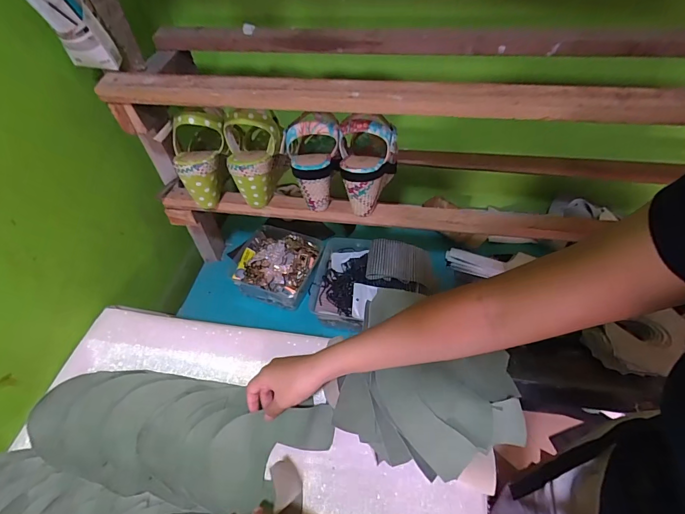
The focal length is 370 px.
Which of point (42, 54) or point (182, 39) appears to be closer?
point (42, 54)

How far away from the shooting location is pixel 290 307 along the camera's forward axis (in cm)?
76.1

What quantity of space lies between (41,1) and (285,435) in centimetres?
57.8

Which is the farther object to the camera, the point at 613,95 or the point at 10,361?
the point at 10,361

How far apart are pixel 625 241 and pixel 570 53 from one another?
1.255 ft

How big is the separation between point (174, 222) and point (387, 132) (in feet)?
1.34

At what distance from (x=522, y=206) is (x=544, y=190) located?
62 mm

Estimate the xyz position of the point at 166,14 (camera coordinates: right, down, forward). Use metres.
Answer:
(-0.323, -0.446, 0.683)

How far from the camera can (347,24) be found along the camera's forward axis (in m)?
0.69

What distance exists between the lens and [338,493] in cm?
45.2

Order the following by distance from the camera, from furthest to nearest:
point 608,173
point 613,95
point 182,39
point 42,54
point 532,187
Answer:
point 532,187
point 608,173
point 182,39
point 42,54
point 613,95

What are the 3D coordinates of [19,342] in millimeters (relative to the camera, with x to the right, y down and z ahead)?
(-425, 113, 489)

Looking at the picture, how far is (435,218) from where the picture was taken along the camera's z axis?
569 millimetres

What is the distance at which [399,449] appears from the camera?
44.8cm

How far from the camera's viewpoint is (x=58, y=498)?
1.448 feet

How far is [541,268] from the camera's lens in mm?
323

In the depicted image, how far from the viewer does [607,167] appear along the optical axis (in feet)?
2.15

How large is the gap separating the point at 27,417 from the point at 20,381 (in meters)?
0.05

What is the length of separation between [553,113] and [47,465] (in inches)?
29.20

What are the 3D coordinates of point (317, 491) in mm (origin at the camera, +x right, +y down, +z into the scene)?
(-31, 286, 453)

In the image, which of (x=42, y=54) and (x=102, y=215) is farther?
(x=102, y=215)

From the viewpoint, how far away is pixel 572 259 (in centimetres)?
29.9

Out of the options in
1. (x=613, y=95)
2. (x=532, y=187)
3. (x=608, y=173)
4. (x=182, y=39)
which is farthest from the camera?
(x=532, y=187)
